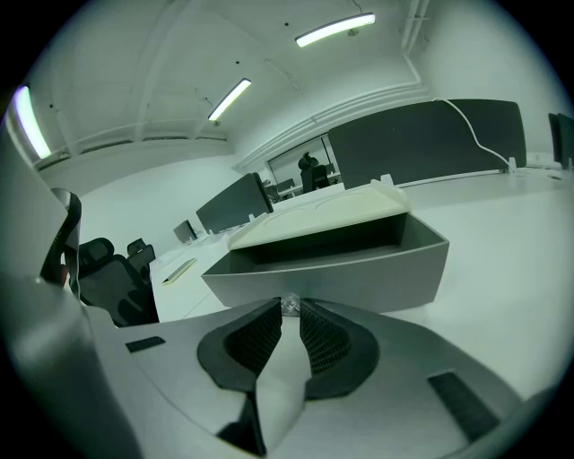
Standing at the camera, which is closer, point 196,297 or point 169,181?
point 196,297

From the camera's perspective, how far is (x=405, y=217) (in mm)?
112

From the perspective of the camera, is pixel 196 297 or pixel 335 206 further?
pixel 196 297

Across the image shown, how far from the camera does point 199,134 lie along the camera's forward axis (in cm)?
283.7

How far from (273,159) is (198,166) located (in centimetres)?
213.9

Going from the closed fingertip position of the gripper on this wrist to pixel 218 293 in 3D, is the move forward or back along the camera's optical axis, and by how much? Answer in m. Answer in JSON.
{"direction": "forward", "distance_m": 0.042}

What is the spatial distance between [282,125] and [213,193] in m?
2.372

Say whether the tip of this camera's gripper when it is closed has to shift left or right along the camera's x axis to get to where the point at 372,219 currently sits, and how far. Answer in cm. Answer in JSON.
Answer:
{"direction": "right", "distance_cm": 8.7}

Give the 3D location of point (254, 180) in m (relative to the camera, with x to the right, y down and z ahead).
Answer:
(-0.168, -0.246, 0.612)

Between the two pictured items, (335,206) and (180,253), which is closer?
(335,206)

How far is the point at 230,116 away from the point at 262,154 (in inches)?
54.35

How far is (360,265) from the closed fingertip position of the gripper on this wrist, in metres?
0.068

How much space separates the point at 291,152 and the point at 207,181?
7.844 feet

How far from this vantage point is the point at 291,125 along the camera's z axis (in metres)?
2.479

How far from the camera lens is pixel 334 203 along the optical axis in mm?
199

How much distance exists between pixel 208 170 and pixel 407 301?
405.3cm

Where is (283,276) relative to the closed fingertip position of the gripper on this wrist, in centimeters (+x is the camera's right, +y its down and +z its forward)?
(0.2, -1.4, 0.8)

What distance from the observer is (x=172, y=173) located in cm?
234.5

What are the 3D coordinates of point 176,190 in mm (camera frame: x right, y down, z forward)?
(-2494, -917, 2402)

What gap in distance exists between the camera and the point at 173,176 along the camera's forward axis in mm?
2364

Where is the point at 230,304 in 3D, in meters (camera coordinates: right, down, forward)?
(-0.075, 0.091, 0.151)

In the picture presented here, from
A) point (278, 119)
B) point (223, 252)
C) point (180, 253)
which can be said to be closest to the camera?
point (223, 252)

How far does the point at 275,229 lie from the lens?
0.190 m

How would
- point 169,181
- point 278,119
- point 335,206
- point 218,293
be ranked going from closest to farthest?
point 218,293, point 335,206, point 169,181, point 278,119

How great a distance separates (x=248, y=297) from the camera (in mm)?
135

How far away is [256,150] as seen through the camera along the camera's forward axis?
316.7 centimetres

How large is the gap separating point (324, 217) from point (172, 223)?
325.6 cm
